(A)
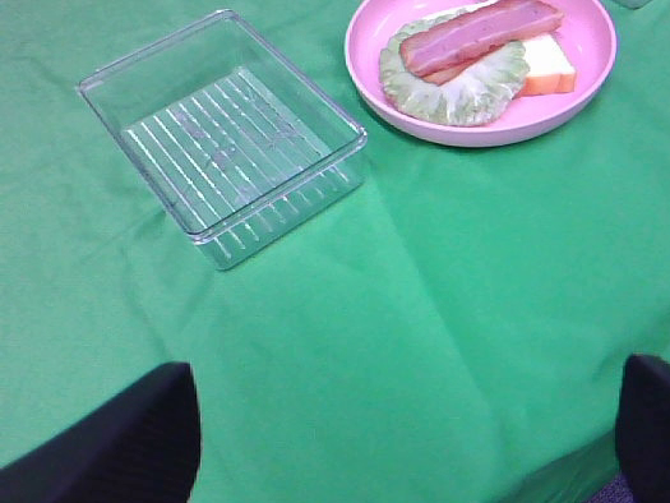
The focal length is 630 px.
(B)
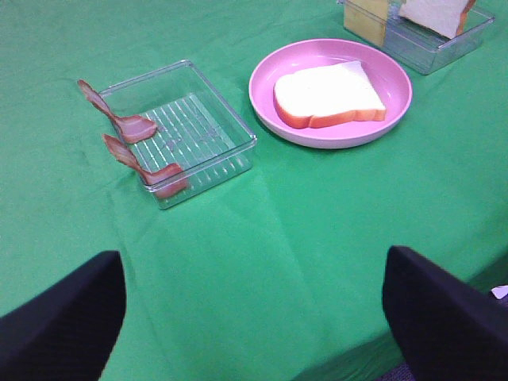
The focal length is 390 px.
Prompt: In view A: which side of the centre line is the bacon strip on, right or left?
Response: Right

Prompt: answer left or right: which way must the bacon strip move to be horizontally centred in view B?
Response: Right

